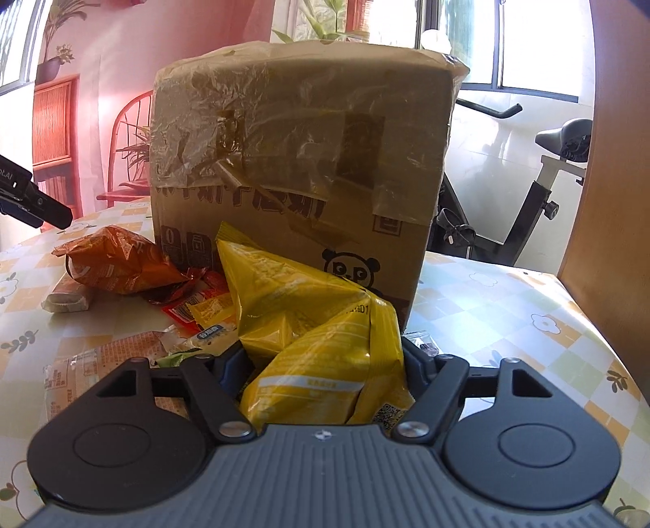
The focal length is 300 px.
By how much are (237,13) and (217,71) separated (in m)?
0.863

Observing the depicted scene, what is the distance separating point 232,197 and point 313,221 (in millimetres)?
80

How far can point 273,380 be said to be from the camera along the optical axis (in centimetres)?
8.6

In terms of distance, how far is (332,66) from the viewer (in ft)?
0.578

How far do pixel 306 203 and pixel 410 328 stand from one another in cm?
14.1

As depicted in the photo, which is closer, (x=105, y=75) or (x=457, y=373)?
(x=457, y=373)

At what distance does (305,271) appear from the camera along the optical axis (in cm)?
12.4

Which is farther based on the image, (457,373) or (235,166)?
(235,166)

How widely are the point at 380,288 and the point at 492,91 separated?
4.362ft

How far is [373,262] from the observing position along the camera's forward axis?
22.8 cm

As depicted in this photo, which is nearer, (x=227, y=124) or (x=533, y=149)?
(x=227, y=124)

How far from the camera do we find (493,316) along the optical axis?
0.286 meters

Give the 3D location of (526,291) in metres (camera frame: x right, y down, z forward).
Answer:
(0.282, 0.034, 0.350)

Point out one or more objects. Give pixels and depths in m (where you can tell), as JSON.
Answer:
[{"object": "green-and-white small pack", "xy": [211, 333], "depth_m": 0.188}, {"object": "clear-wrapped pack", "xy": [106, 362]}]

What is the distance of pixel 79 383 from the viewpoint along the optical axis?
0.108m

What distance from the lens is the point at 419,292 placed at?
325mm

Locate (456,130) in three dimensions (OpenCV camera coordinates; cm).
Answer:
(65.5, -66.5, 127.0)

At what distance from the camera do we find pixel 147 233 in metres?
0.420
